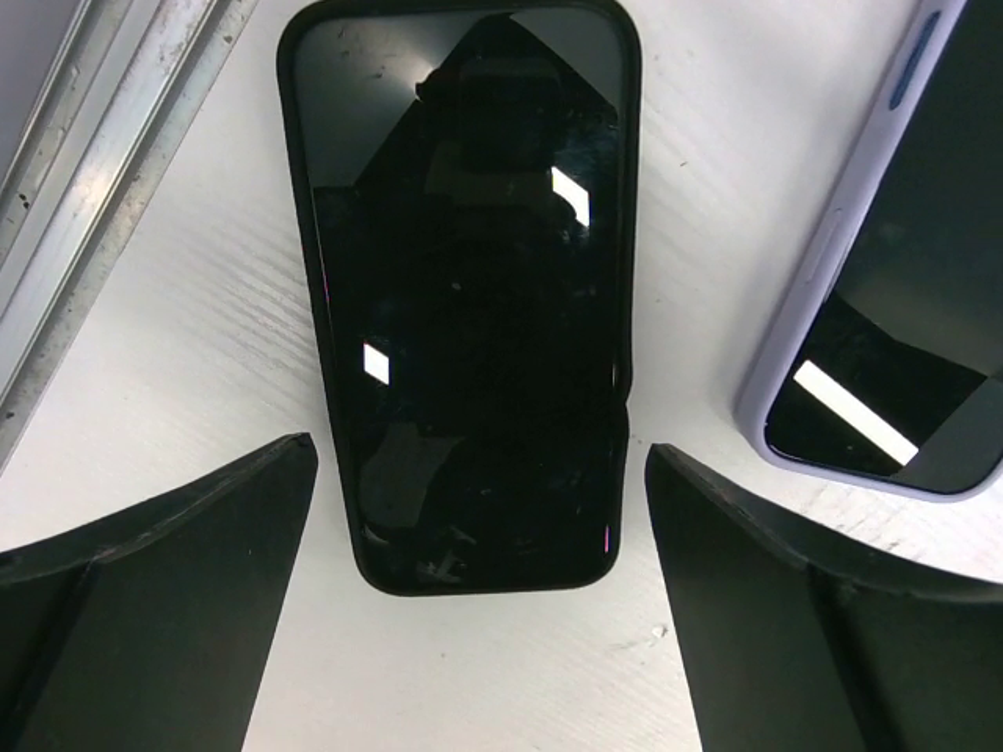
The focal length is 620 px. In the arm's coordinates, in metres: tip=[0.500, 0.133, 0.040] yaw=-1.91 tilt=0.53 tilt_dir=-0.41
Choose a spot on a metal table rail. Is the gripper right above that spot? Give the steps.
Metal table rail: at (94, 173)
Going straight down, the gripper lands at: (477, 435)
Gap right in the image: about -0.090 m
Gap up in the image: about 0.065 m
Image right, in the arm's axes = (cos(yaw), sin(yaw)) = (cos(-1.91), sin(-1.91)) = (-0.333, -0.943)
Image up, in the arm's axes = (-sin(yaw), cos(yaw)) = (0.943, -0.333)
Move = gap right * image right + gap up * image up = -0.090 * (-0.333, -0.943) + 0.065 * (0.943, -0.333) = (0.091, 0.063) m
New position = tip + move = (0.500, 0.133) + (0.091, 0.063) = (0.591, 0.196) m
Length of the move = sqrt(0.091^2 + 0.063^2) = 0.111 m
Lined up (within 0.02 m)? 0.111 >= 0.02, so no
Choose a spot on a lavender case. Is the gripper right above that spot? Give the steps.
Lavender case: at (901, 361)
Going straight down, the gripper lands at: (477, 435)
Gap right in the image: about 0.106 m
Gap up in the image: about 0.021 m
Image right, in the arm's axes = (cos(yaw), sin(yaw)) = (cos(-1.91), sin(-1.91)) = (-0.333, -0.943)
Image up, in the arm's axes = (-sin(yaw), cos(yaw)) = (0.943, -0.333)
Move = gap right * image right + gap up * image up = 0.106 * (-0.333, -0.943) + 0.021 * (0.943, -0.333) = (-0.015, -0.107) m
New position = tip + move = (0.500, 0.133) + (-0.015, -0.107) = (0.485, 0.026) m
Length of the move = sqrt((-0.015)^2 + (-0.107)^2) = 0.108 m
Lined up (within 0.02 m)? 0.108 >= 0.02, so no
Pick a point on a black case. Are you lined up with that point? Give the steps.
Black case: at (467, 298)
Going straight down, the gripper lands at: (477, 435)
Gap right in the image: about -0.001 m
Gap up in the image: about 0.037 m
Image right, in the arm's axes = (cos(yaw), sin(yaw)) = (cos(-1.91), sin(-1.91)) = (-0.333, -0.943)
Image up, in the arm's axes = (-sin(yaw), cos(yaw)) = (0.943, -0.333)
Move = gap right * image right + gap up * image up = -0.001 * (-0.333, -0.943) + 0.037 * (0.943, -0.333) = (0.035, -0.011) m
New position = tip + move = (0.500, 0.133) + (0.035, -0.011) = (0.535, 0.122) m
Length of the move = sqrt(0.035^2 + (-0.011)^2) = 0.037 m
Lined up (within 0.02 m)? 0.037 >= 0.02, so no
